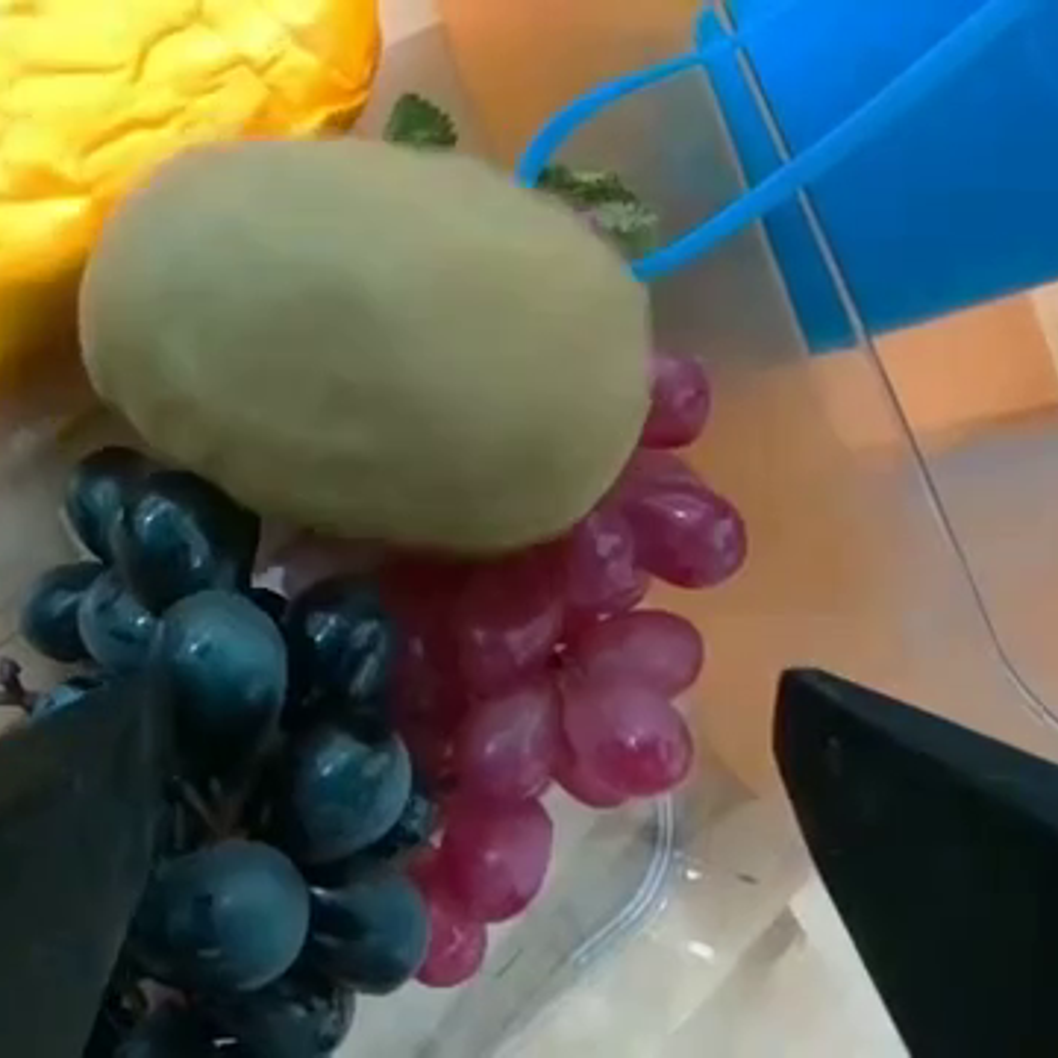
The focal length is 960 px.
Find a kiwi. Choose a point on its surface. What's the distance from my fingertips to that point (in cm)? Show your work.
Where the fingertips would meet: at (481, 704), depth ≈ 11.0 cm
Kiwi: at (362, 336), depth ≈ 10.6 cm
Ahead = object depth − fingertip depth = 10.6 − 11.0 = -0.4 cm
Right of the fingertips ≈ -1.3 cm
Down from the fingertips ≈ -4.1 cm
Total distance = √(ahead² + right² + down²) = √((-0.4)² + (-1.3)² + (-4.1)²) = 4.3 cm
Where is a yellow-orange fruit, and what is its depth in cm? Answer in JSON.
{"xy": [33, 163], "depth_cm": 12.6}
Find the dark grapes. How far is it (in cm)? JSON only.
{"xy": [227, 768], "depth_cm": 11.3}
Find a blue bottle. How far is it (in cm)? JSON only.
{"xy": [1035, 148], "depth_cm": 12.4}
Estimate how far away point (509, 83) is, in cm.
20.2
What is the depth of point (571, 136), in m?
0.161
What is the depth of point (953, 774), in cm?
7.9
